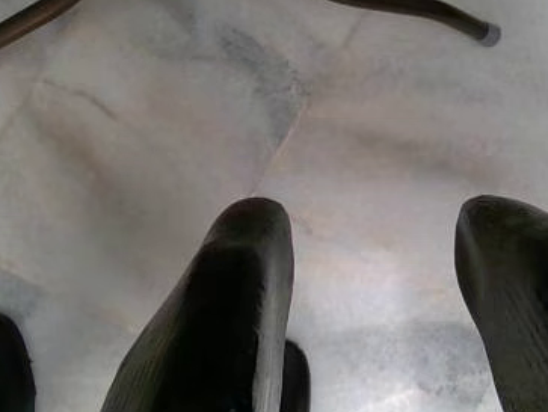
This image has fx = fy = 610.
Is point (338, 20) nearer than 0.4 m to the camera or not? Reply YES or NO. NO
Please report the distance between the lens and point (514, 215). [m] Looks like 0.085 m.
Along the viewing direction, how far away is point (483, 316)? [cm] Close to 8.9 cm.
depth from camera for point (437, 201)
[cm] Roughly 67.9 cm.
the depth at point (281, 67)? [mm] The camera is 704 mm from point (281, 67).
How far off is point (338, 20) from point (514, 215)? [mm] It comes to 665 mm.
